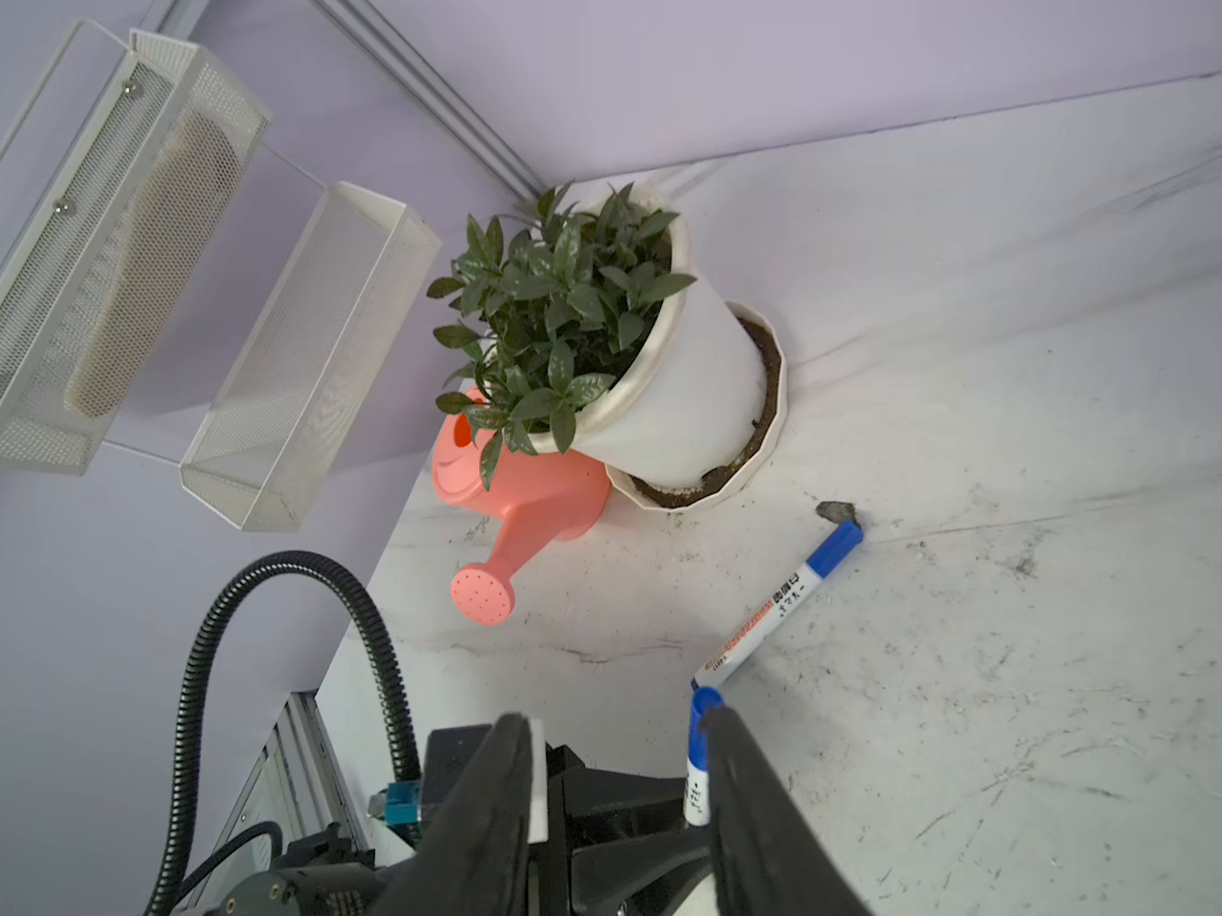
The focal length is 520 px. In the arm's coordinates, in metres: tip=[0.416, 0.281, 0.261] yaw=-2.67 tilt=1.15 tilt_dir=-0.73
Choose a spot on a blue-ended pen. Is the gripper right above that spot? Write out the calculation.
Blue-ended pen: at (807, 577)
Where the gripper would land: (918, 769)
Error right in the image ≈ -0.031 m
Error up in the image ≈ 0.090 m
Image right, in the arm's axes = (cos(yaw), sin(yaw)) = (cos(-2.67), sin(-2.67)) = (-0.891, -0.454)
Image up, in the arm's axes = (-sin(yaw), cos(yaw)) = (0.454, -0.891)
Move = error right * image right + error up * image up = -0.031 * (-0.891, -0.454) + 0.090 * (0.454, -0.891) = (0.068, -0.066) m
New position = tip + move = (0.416, 0.281) + (0.068, -0.066) = (0.484, 0.215) m
Distance to move = sqrt(0.068^2 + (-0.066)^2) = 0.095 m
Lined up (within 0.02 m)? 0.095 >= 0.02, so no
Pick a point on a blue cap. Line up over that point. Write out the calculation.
Blue cap: at (848, 536)
Where the gripper would land: (918, 769)
Error right in the image ≈ -0.003 m
Error up in the image ≈ 0.107 m
Image right, in the arm's axes = (cos(yaw), sin(yaw)) = (cos(-2.67), sin(-2.67)) = (-0.891, -0.454)
Image up, in the arm's axes = (-sin(yaw), cos(yaw)) = (0.454, -0.891)
Move = error right * image right + error up * image up = -0.003 * (-0.891, -0.454) + 0.107 * (0.454, -0.891) = (0.051, -0.094) m
New position = tip + move = (0.416, 0.281) + (0.051, -0.094) = (0.467, 0.187) m
Distance to move = sqrt(0.051^2 + (-0.094)^2) = 0.107 m
Lined up to begin with (within 0.02 m)? 0.107 >= 0.02, so no
